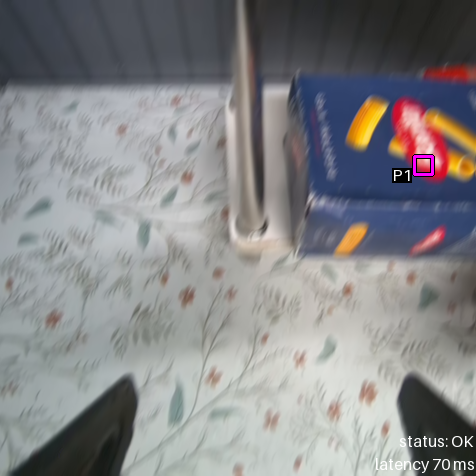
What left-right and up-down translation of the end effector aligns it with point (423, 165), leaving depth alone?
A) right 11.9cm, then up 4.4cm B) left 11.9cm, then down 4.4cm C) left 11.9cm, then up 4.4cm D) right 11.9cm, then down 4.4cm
A) right 11.9cm, then up 4.4cm
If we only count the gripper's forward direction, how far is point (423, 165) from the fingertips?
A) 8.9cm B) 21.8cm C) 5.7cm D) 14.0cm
D) 14.0cm
